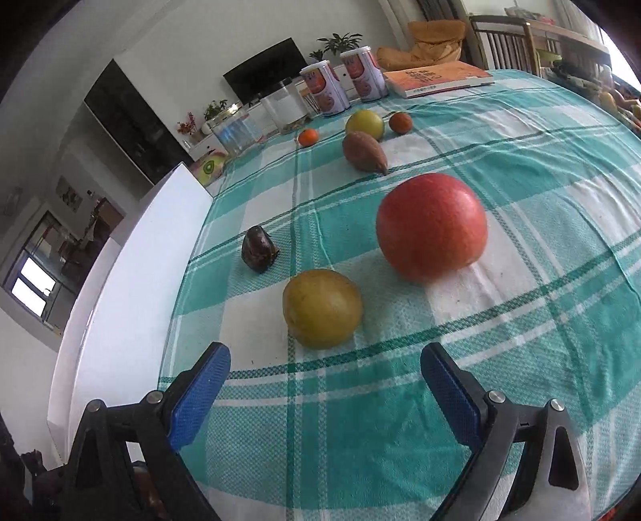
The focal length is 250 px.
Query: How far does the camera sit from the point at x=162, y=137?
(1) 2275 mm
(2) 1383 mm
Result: (1)
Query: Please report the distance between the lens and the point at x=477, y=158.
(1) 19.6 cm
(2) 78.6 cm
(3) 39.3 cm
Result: (1)
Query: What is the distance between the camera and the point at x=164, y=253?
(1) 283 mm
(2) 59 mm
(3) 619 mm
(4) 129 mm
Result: (1)
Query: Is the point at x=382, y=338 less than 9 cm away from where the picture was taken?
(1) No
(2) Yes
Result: (1)
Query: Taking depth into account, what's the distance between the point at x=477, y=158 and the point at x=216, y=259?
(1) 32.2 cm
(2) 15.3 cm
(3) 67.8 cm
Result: (1)
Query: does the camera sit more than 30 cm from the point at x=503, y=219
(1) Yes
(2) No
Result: (2)
